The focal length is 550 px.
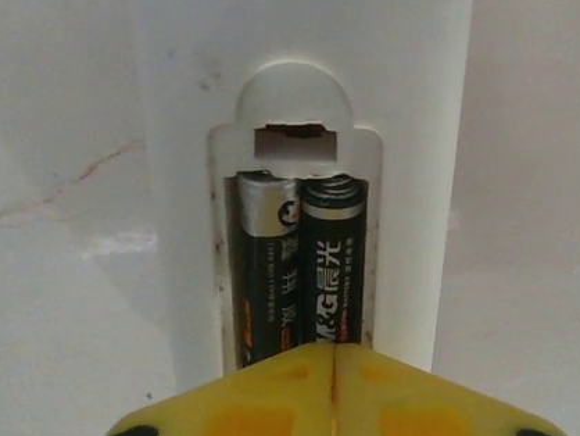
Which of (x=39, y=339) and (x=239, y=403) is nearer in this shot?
(x=239, y=403)

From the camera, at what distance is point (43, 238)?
113 mm

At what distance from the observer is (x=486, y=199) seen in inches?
3.89

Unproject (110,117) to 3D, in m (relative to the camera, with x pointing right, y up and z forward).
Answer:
(-0.032, 0.018, 0.100)

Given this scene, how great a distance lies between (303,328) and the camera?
93mm

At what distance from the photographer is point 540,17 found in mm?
83

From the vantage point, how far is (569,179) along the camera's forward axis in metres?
0.10

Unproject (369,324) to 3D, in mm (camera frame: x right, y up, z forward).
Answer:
(13, -17, 90)

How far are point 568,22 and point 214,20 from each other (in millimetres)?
57

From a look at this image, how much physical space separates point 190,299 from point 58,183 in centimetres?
3.7

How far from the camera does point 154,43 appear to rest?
7.5 centimetres

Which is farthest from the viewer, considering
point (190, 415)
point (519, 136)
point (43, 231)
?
point (43, 231)

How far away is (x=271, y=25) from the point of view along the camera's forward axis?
70 mm

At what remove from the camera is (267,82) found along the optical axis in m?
0.07

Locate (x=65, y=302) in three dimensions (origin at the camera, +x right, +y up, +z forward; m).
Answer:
(-0.047, -0.018, 0.120)

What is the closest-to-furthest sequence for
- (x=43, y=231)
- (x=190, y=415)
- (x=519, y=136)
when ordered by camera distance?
(x=190, y=415) → (x=519, y=136) → (x=43, y=231)

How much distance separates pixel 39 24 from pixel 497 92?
7.9cm

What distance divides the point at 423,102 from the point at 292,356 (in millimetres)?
43

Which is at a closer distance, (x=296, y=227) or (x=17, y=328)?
(x=296, y=227)

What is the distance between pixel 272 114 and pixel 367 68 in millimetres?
15

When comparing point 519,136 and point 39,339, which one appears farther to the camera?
point 39,339

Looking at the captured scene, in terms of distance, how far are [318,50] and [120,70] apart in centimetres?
4.1

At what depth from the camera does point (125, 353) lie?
0.12 m
